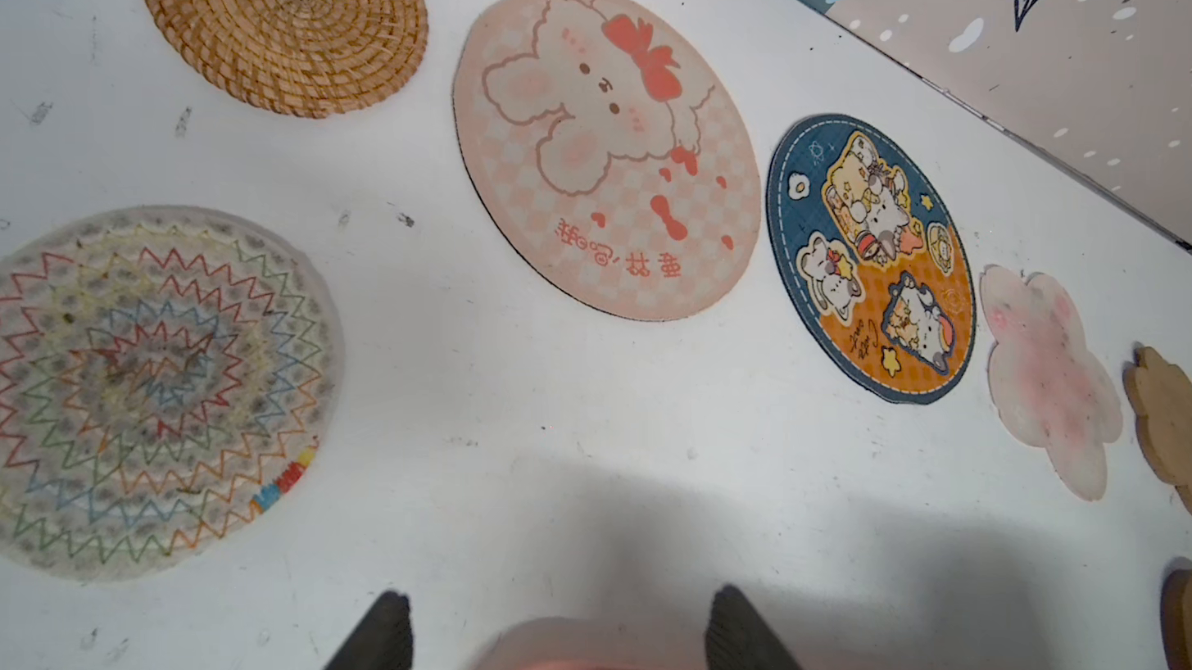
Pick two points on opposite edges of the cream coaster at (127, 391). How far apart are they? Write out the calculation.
Physical span: about 10.2 cm
Opposite edges: (47, 237), (213, 541)
Apparent span = sqrt((213 - 47)^2 + (541 - 237)^2) = 346 px
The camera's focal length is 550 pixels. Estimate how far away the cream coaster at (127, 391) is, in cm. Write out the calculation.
Depth = focal length * physical span / apparent span = 550 * 10.2 / 346 = 16.2 cm
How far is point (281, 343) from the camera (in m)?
0.189
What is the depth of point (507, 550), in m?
0.205
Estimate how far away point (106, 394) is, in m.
0.166
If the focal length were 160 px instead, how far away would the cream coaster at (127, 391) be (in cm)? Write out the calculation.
Depth = focal length * physical span / apparent span = 160 * 10.2 / 346 = 4.7 cm
